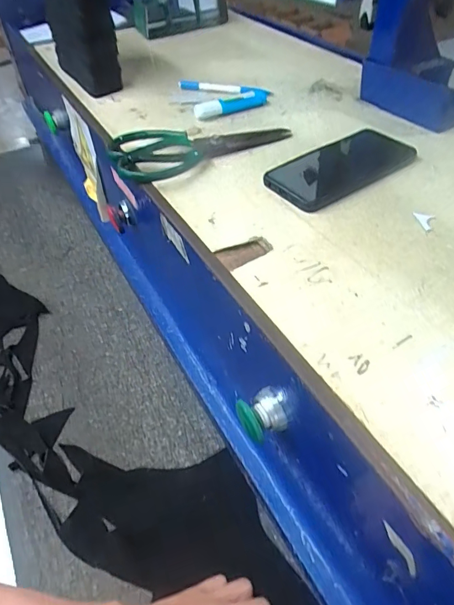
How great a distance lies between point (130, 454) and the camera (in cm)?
55.9

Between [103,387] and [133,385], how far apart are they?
1.80 inches

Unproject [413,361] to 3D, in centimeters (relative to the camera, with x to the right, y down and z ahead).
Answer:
(12.8, 4.1, 29.7)

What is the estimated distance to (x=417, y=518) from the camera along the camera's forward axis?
218 millimetres

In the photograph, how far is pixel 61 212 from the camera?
0.923 metres

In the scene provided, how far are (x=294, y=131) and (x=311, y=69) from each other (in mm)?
203

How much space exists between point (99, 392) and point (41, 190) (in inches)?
23.48

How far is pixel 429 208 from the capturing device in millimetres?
418

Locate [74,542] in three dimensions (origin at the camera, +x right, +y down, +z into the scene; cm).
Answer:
(-17.2, 27.0, 48.5)

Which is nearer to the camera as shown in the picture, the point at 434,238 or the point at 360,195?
the point at 434,238

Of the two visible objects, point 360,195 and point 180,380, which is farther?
point 180,380

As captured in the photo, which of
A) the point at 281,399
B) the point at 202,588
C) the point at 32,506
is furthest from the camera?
the point at 32,506

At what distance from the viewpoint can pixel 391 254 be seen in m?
0.374

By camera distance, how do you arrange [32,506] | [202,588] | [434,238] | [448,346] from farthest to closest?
[32,506] → [202,588] → [434,238] → [448,346]

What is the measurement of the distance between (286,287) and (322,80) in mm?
464

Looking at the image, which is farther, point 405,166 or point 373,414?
point 405,166

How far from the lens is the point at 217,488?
19.96 inches

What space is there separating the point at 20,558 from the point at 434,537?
18.51 inches

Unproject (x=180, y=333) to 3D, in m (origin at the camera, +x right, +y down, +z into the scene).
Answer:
(-0.061, 0.040, 0.561)

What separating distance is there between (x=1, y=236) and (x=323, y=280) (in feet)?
2.451

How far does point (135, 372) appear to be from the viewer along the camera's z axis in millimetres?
642

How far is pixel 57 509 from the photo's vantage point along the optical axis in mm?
510

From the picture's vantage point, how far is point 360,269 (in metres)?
0.362
